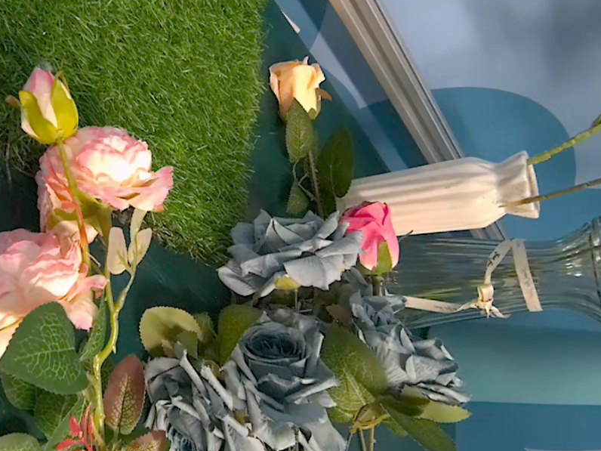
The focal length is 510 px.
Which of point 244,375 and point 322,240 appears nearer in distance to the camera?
point 244,375

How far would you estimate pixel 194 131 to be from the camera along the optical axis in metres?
0.353

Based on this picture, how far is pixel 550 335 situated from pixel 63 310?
0.632m

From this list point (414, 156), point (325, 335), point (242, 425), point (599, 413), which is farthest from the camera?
point (599, 413)

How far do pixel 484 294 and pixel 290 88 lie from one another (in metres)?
0.256

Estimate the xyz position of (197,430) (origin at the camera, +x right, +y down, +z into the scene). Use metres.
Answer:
(-0.061, 0.110, 0.298)

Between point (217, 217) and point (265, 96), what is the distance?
0.133m

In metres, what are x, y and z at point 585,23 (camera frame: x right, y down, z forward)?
(0.244, -0.176, 0.552)

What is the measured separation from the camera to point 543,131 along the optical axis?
687 mm

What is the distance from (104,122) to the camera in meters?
0.280

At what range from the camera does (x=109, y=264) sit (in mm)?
231

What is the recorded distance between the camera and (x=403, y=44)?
1.784 feet

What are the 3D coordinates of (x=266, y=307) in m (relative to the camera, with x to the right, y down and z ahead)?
(-0.026, 0.052, 0.354)

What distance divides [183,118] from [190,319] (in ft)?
0.417

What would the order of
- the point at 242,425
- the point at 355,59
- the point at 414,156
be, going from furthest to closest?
the point at 414,156 > the point at 355,59 > the point at 242,425

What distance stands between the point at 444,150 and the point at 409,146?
3.6 cm

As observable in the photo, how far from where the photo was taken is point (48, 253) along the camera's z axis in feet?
0.681

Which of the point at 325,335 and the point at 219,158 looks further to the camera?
the point at 219,158

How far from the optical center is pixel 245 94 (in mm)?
409

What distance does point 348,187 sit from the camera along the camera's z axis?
1.609ft

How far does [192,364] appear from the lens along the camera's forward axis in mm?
301

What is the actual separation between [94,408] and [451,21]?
47.9 centimetres

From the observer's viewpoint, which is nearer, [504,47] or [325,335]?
[325,335]
